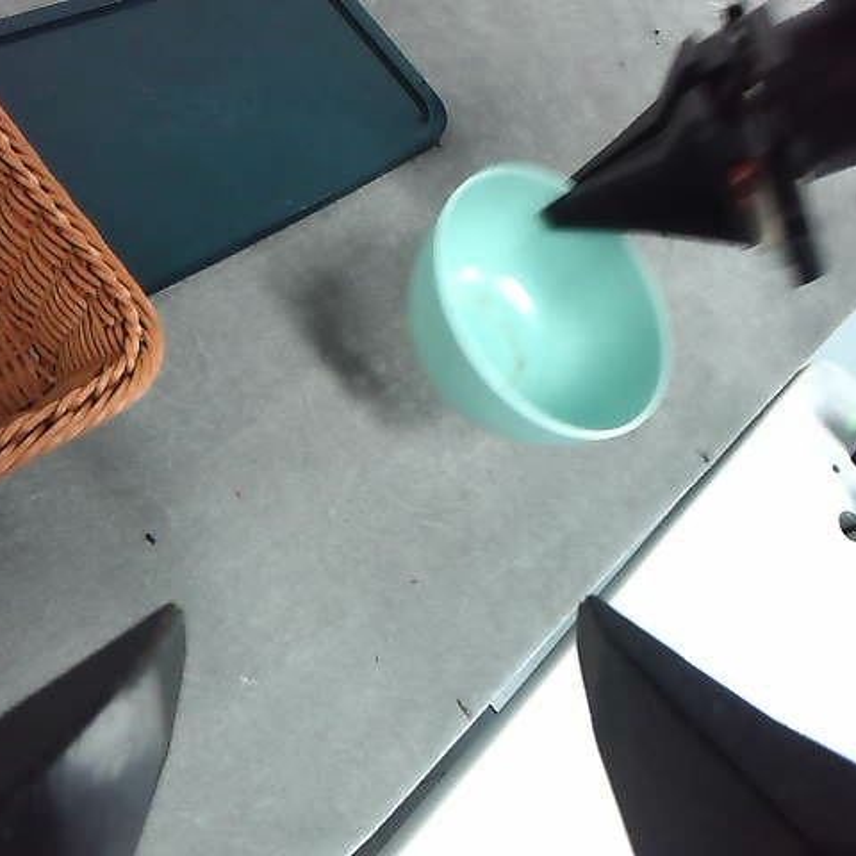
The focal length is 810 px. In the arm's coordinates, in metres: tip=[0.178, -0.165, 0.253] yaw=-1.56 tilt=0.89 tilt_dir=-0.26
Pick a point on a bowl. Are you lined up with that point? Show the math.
Bowl: at (539, 329)
Going straight down, the gripper lands at: (205, 771)
Gap right in the picture ≈ 0.139 m
Gap up in the picture ≈ 0.204 m
Picture right, in the arm's axes = (cos(yaw), sin(yaw)) = (cos(-1.56), sin(-1.56)) = (0.011, -1.000)
Picture up, in the arm's axes = (-sin(yaw), cos(yaw)) = (1.000, 0.011)
Move = gap right × picture right + gap up × picture up = 0.139 × (0.011, -1.000) + 0.204 × (1.000, 0.011) = (0.206, -0.137) m
Target = tip + move = (0.178, -0.165) + (0.206, -0.137) = (0.384, -0.302) m
Length of the move = √(0.206² + (-0.137)²) = 0.247 m
Lined up (within 0.02 m)? 0.247 ≥ 0.02, so no
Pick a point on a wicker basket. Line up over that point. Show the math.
Wicker basket: at (32, 329)
Going straight down, the gripper lands at: (205, 771)
Gap right in the picture ≈ -0.093 m
Gap up in the picture ≈ 0.168 m
Picture right, in the arm's axes = (cos(yaw), sin(yaw)) = (cos(-1.56), sin(-1.56)) = (0.011, -1.000)
Picture up, in the arm's axes = (-sin(yaw), cos(yaw)) = (1.000, 0.011)
Move = gap right × picture right + gap up × picture up = -0.093 × (0.011, -1.000) + 0.168 × (1.000, 0.011) = (0.167, 0.095) m
Target = tip + move = (0.178, -0.165) + (0.167, 0.095) = (0.345, -0.070) m
Length of the move = √(0.167² + 0.095²) = 0.192 m
Lined up to begin with (within 0.02 m)? 0.192 ≥ 0.02, so no
